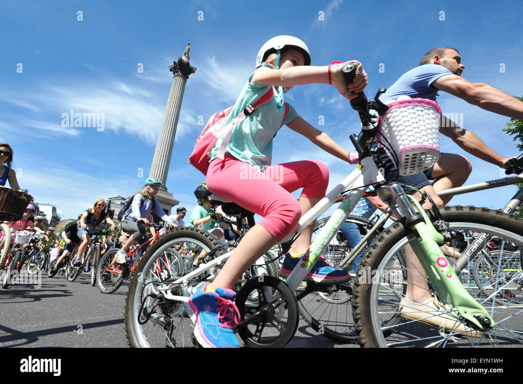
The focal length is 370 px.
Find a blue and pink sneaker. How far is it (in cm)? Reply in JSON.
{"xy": [316, 270], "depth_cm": 136.8}
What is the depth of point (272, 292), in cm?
123.2
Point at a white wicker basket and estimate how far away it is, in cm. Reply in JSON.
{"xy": [412, 134], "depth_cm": 109.2}
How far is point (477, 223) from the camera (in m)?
1.002
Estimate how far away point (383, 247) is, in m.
1.050
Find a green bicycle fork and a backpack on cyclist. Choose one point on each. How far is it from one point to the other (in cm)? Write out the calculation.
Green bicycle fork: at (445, 274), depth ≈ 97.4 cm
Backpack on cyclist: at (221, 129), depth ≈ 131.1 cm
Difference across the image ≈ 77.3 cm
Depth difference = 131.1 - 97.4 = 33.7 cm
Total distance = √(difference across the image² + depth difference²) = √(77.3² + 33.7²) = 84.3 cm
